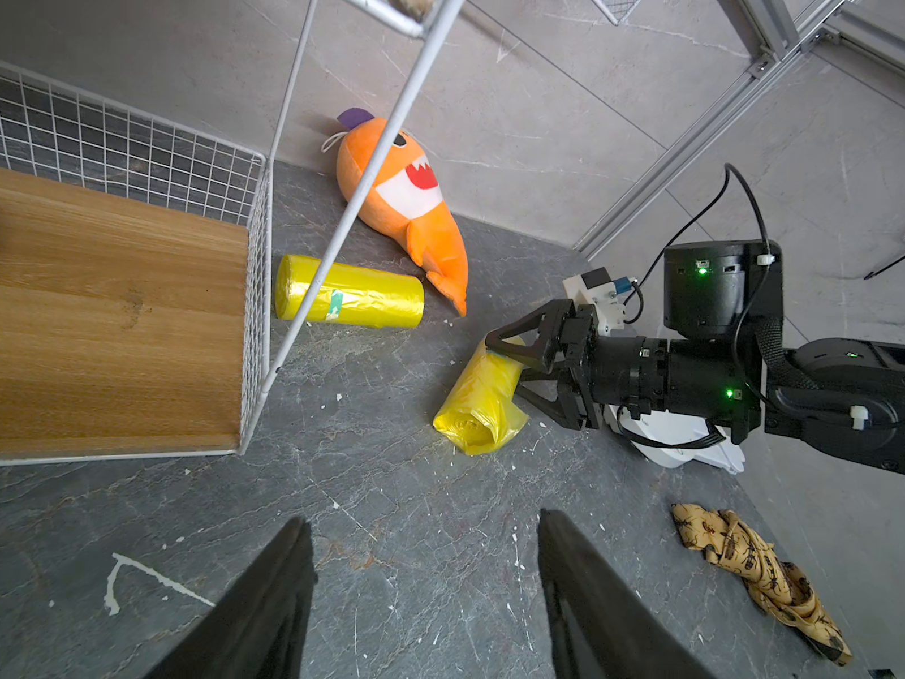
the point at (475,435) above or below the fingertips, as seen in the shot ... above
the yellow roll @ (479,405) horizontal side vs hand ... right
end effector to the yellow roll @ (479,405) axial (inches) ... 7.5
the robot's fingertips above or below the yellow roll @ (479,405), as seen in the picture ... below
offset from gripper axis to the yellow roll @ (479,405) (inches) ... right: 1.7 / down: 4.3
